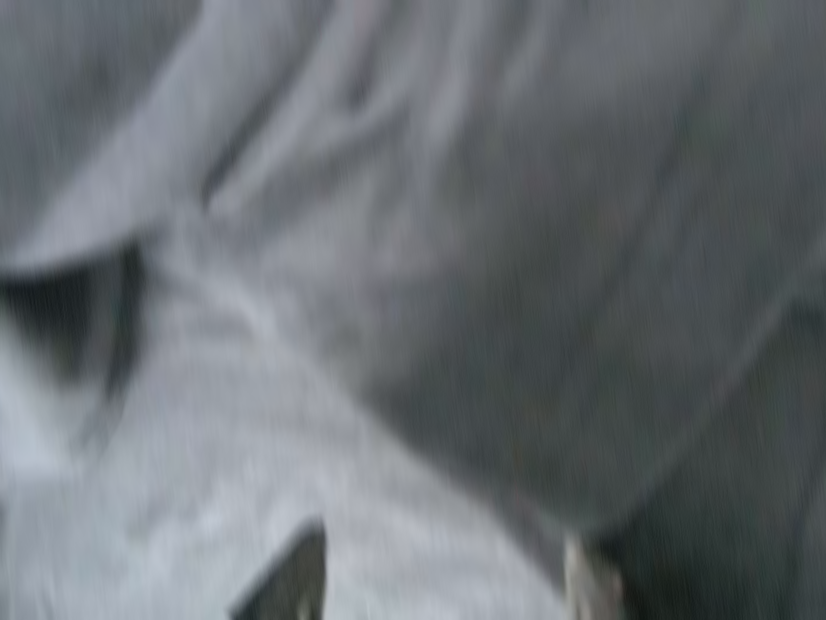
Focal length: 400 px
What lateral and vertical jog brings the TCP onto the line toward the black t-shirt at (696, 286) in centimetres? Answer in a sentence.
To face the black t-shirt at (696, 286) head-on, the hand should translate 5.8 centimetres right and 5.4 centimetres up.
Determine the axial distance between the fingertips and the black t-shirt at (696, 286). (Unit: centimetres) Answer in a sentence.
Ignoring sideways offset, the black t-shirt at (696, 286) is ahead of the fingertips along the gripper's pointing direction by 2.2 centimetres.
